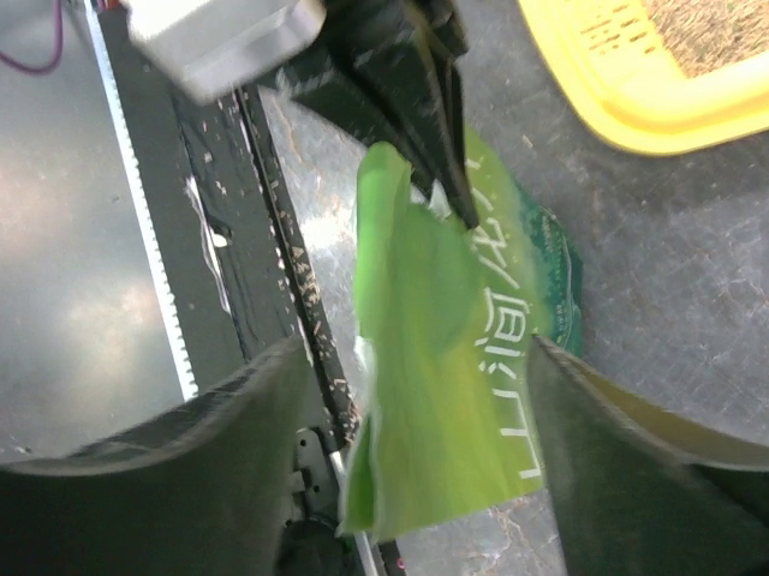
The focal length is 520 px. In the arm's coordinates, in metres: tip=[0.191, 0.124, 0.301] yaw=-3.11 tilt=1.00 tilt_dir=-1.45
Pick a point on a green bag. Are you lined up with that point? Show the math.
Green bag: at (462, 291)
Going straight down, the gripper lands at: (440, 349)
Offset right in the picture ≈ 0.008 m
Offset up in the picture ≈ 0.026 m
Picture right, in the arm's axes = (cos(yaw), sin(yaw)) = (cos(-3.11), sin(-3.11)) = (-1.000, -0.032)
Picture up, in the arm's axes = (-sin(yaw), cos(yaw)) = (0.032, -1.000)
Move = offset right * picture right + offset up * picture up = 0.008 * (-1.000, -0.032) + 0.026 * (0.032, -1.000) = (-0.007, -0.026) m
New position = tip + move = (0.191, 0.124) + (-0.007, -0.026) = (0.184, 0.098) m
Distance to move = sqrt((-0.007)^2 + (-0.026)^2) = 0.027 m
Lined up (within 0.02 m)? 0.027 >= 0.02, so no
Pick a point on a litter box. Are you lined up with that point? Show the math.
Litter box: at (660, 113)
Going straight down, the gripper lands at: (440, 349)
Offset right in the picture ≈ 0.133 m
Offset up in the picture ≈ 0.151 m
Picture right, in the arm's axes = (cos(yaw), sin(yaw)) = (cos(-3.11), sin(-3.11)) = (-1.000, -0.032)
Picture up, in the arm's axes = (-sin(yaw), cos(yaw)) = (0.032, -1.000)
Move = offset right * picture right + offset up * picture up = 0.133 * (-1.000, -0.032) + 0.151 * (0.032, -1.000) = (-0.128, -0.155) m
New position = tip + move = (0.191, 0.124) + (-0.128, -0.155) = (0.063, -0.031) m
Distance to move = sqrt((-0.128)^2 + (-0.155)^2) = 0.201 m
Lined up (within 0.02 m)? 0.201 >= 0.02, so no
